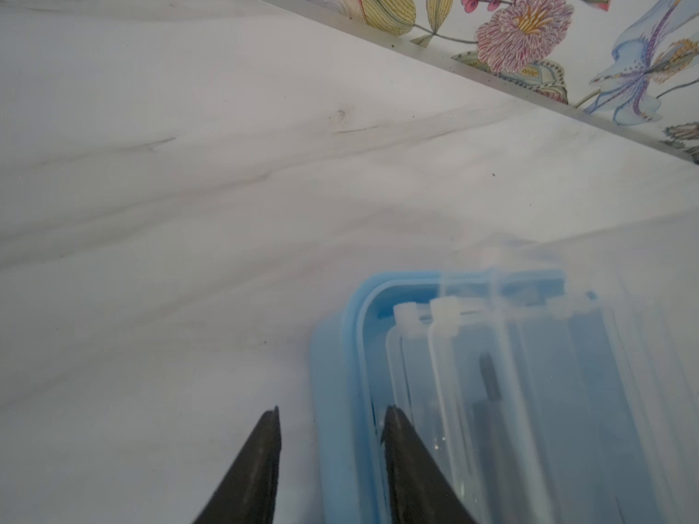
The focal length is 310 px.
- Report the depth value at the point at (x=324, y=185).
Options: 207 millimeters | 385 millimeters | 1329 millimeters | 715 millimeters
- 207 millimeters
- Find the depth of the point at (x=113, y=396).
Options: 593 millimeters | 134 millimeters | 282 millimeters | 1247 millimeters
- 134 millimeters
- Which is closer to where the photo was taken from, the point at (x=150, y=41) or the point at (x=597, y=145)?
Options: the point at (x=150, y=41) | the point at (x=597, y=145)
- the point at (x=150, y=41)
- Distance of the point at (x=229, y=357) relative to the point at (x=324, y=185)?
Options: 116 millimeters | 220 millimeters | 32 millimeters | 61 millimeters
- 116 millimeters
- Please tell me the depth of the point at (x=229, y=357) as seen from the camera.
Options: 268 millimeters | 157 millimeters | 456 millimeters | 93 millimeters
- 157 millimeters
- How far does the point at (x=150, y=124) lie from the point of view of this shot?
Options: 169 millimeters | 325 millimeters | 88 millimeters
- 169 millimeters
